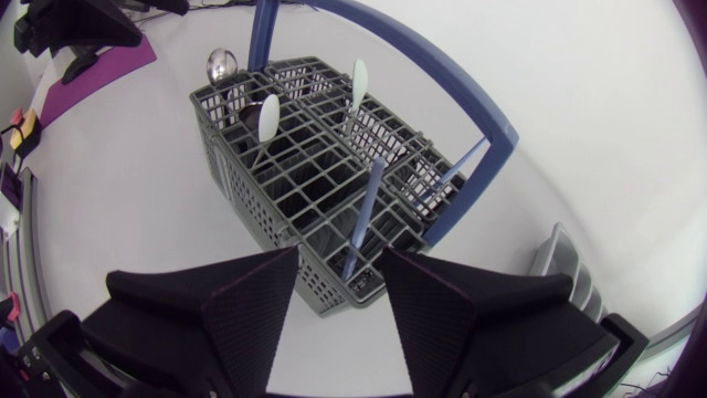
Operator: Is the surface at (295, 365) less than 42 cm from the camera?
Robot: yes
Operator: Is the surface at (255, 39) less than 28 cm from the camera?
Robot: yes
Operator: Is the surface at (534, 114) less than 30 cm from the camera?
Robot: no
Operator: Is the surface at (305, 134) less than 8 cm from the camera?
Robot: no
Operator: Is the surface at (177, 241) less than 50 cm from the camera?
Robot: yes
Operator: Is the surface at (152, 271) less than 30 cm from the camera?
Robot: yes
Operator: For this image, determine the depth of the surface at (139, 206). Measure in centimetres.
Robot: 22.5
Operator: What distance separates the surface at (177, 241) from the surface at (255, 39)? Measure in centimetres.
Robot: 21.8
